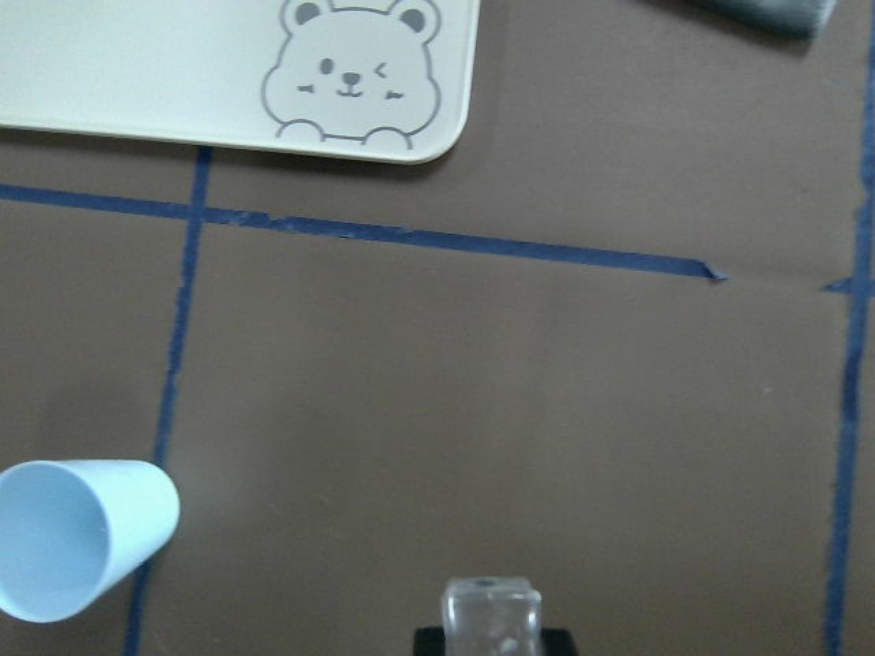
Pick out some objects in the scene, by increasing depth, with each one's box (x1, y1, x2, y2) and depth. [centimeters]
1. light blue cup: [0, 461, 179, 623]; 36.7 cm
2. white bear tray: [0, 0, 480, 164]; 39.1 cm

